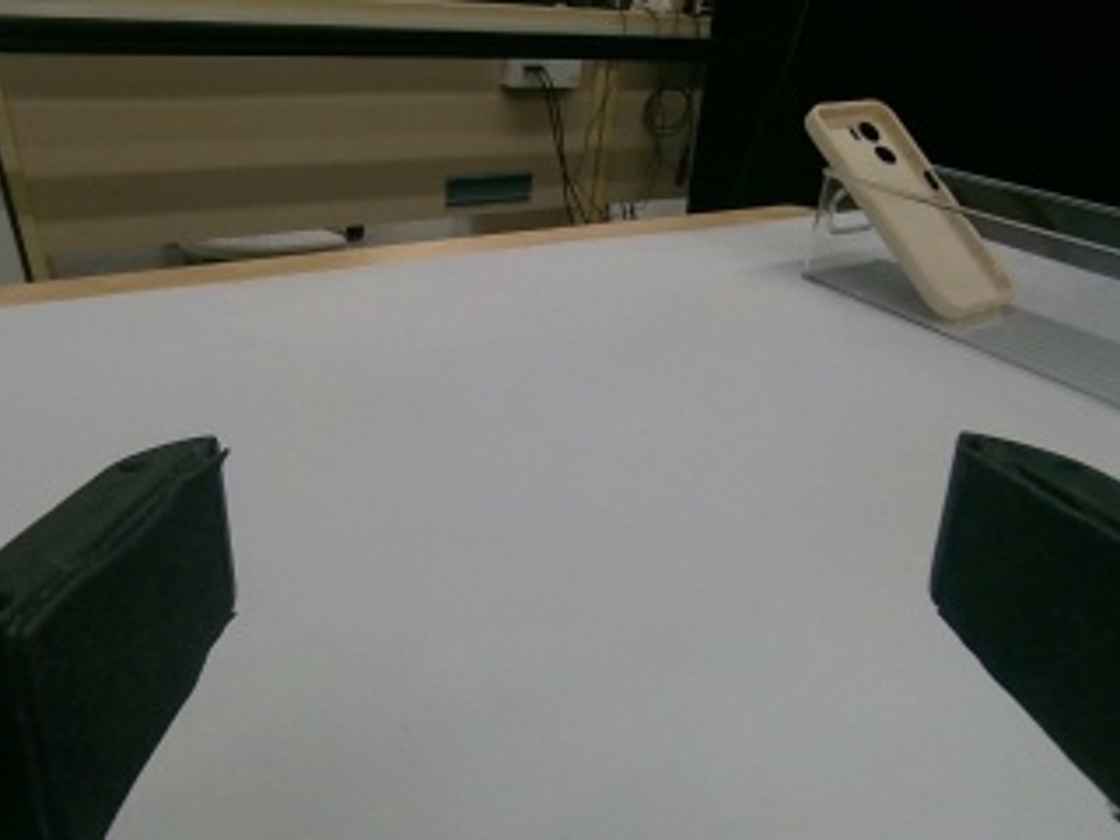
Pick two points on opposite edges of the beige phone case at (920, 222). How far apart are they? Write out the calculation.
Actual size: about 17.6 cm
Edge pixels: (830, 102), (988, 312)
Size in pixels = sqrt((988 - 830)^2 + (312 - 102)^2) = 263 px
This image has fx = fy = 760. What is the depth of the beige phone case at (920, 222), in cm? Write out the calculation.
Distance from the camera = focal length * actual size / size in pixels = 760 * 17.6 / 263 = 50.9 cm
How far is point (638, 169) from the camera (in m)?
1.835
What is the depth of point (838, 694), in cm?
21.2
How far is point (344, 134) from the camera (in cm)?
148.6
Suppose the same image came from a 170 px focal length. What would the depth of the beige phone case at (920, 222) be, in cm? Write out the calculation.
Distance from the camera = focal length * actual size / size in pixels = 170 * 17.6 / 263 = 11.4 cm
